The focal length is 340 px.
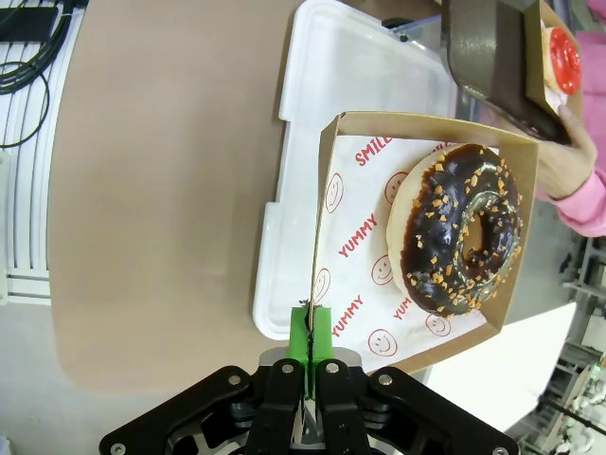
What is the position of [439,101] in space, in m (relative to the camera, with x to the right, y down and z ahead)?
(0.232, -0.227, 0.524)

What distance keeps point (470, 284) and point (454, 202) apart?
0.05 meters

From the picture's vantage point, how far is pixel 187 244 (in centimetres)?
38.8

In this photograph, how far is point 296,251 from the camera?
448 mm

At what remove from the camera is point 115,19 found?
0.29 metres

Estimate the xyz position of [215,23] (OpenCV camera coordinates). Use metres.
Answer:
(-0.105, -0.251, 0.344)

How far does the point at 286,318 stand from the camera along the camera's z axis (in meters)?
0.45

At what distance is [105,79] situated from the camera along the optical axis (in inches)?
11.95

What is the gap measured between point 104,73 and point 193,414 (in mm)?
366

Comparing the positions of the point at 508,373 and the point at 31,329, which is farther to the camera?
the point at 508,373

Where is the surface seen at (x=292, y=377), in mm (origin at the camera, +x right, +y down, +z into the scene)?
(-4, 44, 100)

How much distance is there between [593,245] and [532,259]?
1624 millimetres

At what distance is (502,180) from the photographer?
0.17 meters

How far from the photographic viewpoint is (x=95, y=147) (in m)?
0.32

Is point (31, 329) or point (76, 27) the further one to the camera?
point (31, 329)

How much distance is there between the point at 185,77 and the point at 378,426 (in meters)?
0.38

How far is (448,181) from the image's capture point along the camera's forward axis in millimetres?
160

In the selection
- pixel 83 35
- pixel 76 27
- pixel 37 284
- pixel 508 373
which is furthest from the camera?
pixel 508 373

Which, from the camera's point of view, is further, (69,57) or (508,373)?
(508,373)

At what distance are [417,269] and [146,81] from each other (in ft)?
1.11

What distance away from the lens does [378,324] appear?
192 millimetres

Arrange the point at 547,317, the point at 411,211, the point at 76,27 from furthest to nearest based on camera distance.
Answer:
the point at 547,317 > the point at 76,27 > the point at 411,211

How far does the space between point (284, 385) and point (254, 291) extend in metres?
0.35
